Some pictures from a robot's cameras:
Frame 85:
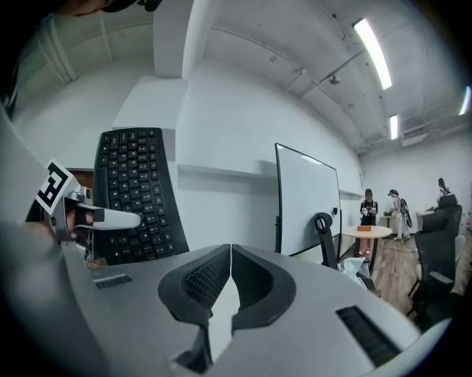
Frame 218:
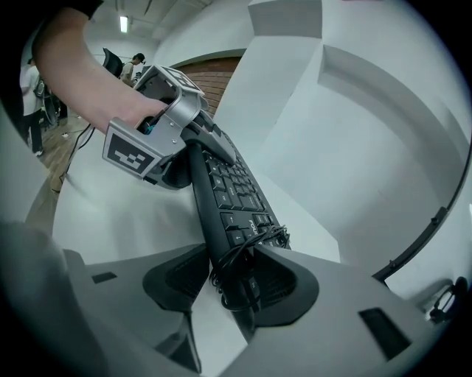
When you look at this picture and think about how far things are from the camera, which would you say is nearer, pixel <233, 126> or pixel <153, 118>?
pixel <153, 118>
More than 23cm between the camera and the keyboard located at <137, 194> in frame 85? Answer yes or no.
No
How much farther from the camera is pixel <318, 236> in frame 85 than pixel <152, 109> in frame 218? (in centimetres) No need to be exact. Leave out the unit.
80
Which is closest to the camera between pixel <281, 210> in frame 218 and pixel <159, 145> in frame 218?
pixel <159, 145> in frame 218
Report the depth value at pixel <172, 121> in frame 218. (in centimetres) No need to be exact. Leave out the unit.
10
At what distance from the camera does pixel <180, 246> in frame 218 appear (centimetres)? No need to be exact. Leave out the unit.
13
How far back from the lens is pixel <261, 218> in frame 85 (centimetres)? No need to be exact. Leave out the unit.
101
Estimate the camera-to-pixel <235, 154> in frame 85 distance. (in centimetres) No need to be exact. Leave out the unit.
84
